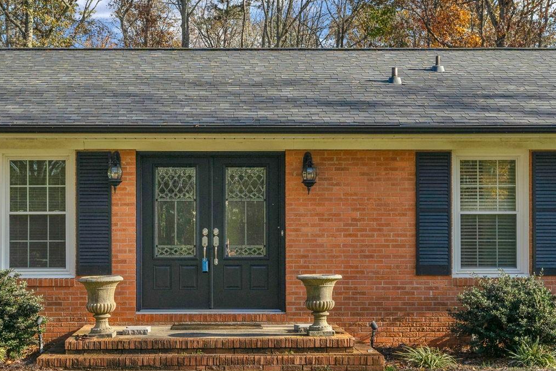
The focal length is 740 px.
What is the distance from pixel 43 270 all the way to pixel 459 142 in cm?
560

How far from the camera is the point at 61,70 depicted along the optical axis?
38.3 ft

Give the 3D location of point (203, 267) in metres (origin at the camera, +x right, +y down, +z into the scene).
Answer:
(-0.97, 1.07, 9.63)

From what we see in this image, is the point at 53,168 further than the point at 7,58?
No

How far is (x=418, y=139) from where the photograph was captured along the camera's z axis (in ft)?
31.7

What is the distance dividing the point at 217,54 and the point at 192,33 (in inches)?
608

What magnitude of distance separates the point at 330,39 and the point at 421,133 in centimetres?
1891

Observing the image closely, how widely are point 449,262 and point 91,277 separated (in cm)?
453

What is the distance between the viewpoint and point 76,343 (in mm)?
8152

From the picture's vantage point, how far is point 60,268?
9.45 metres

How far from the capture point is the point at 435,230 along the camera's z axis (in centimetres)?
974

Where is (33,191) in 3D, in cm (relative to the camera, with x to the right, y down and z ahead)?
(-320, 7, 950)

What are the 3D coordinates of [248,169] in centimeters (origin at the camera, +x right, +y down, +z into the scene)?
(-40, -21, 986)

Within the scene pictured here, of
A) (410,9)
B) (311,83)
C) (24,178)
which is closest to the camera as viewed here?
(24,178)

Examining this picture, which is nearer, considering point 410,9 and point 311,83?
point 311,83

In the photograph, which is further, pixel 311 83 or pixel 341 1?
pixel 341 1

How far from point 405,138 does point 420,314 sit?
2.25 metres

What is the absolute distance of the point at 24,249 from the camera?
30.9 feet

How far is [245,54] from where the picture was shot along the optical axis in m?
13.0

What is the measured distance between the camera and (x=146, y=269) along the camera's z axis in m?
9.58

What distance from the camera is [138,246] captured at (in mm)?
9518

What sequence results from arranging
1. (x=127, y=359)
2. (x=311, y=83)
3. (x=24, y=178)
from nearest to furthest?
(x=127, y=359), (x=24, y=178), (x=311, y=83)

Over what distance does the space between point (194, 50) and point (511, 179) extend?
19.8 ft
